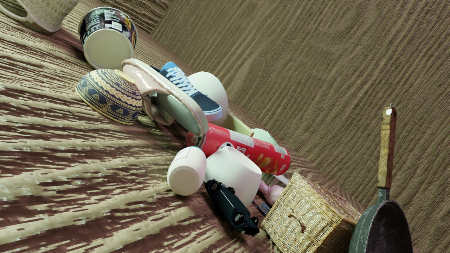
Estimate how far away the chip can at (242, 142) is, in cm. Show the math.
Edge pixels: (188, 133), (289, 165)
Physical span across the line of sight ~ 22.7 cm
Span in the image = sqrt((289 - 188)**2 + (165 - 133)**2) = 106 px
Focal length ~ 320 px
Distance = focal length * physical span / span in the image = 320 * 22.7 / 106 = 68.5 cm
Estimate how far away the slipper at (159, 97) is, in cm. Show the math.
Edge pixels: (121, 63), (207, 130)
Physical span across the line of sight ~ 21.3 cm
Span in the image = sqrt((207 - 121)**2 + (130 - 63)**2) = 109 px
Distance = focal length * physical span / span in the image = 320 * 21.3 / 109 = 62.5 cm
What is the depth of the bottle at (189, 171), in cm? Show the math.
Edge pixels: (187, 147), (187, 195)
Physical span across the line of sight ~ 7.5 cm
Span in the image = 195 - 147 = 48 px
Distance = focal length * physical span / span in the image = 320 * 7.5 / 48 = 50.0 cm
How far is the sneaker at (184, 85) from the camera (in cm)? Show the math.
Edge pixels: (163, 65), (219, 118)
Physical span across the line of sight ~ 17.0 cm
Span in the image = sqrt((219 - 163)**2 + (118 - 65)**2) = 77 px
Distance = focal length * physical span / span in the image = 320 * 17.0 / 77 = 70.6 cm
